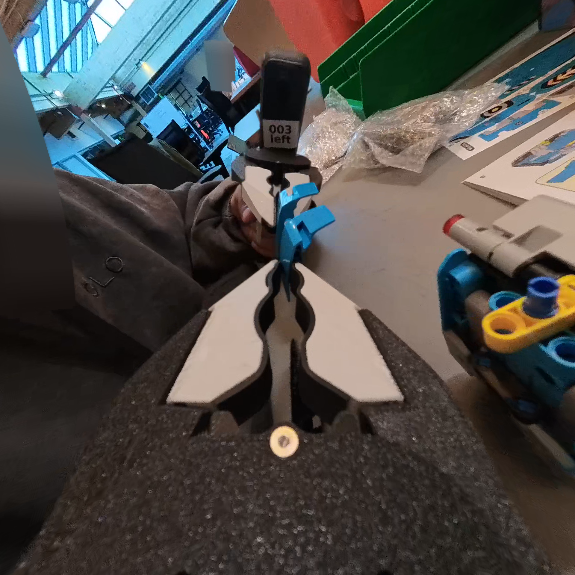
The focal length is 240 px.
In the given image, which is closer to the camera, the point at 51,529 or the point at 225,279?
the point at 51,529

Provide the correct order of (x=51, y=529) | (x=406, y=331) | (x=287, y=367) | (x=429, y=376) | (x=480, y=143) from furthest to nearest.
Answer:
1. (x=480, y=143)
2. (x=287, y=367)
3. (x=406, y=331)
4. (x=429, y=376)
5. (x=51, y=529)

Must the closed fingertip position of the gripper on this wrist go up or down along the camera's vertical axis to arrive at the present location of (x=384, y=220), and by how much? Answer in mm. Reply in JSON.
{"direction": "up", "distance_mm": 58}

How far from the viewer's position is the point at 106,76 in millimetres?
4744

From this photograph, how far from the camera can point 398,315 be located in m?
0.193

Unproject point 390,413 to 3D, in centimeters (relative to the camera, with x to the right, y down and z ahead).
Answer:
(2.6, 3.2, 6.1)

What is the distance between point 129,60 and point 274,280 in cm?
698.2

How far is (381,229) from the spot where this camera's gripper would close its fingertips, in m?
0.157

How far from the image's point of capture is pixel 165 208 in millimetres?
392

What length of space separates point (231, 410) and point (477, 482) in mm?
57

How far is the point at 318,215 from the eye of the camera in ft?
0.472

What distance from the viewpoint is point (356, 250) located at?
0.869 feet

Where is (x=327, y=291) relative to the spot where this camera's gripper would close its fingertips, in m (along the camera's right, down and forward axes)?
(0.019, 0.017, -0.046)

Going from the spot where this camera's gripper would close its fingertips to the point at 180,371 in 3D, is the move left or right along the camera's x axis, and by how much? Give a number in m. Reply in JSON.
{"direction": "left", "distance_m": 0.031}

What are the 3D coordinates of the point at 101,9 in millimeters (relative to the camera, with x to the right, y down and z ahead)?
(-3301, -4926, 4278)

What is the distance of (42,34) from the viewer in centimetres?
382.9

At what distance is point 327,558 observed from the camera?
0.123ft

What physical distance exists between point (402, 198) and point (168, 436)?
299mm

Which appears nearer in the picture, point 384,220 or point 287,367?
point 287,367

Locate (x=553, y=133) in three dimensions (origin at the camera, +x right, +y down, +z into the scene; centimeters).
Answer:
(23.0, -13.4, 20.9)

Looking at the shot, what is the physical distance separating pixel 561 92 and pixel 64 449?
0.549 m

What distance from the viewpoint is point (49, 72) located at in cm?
436.3

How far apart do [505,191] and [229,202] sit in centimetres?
29.2

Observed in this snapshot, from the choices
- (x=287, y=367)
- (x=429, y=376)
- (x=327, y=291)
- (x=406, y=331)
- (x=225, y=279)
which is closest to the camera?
(x=429, y=376)

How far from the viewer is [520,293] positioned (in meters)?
0.067

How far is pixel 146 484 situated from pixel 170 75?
674.4 cm

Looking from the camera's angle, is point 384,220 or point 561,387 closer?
point 561,387
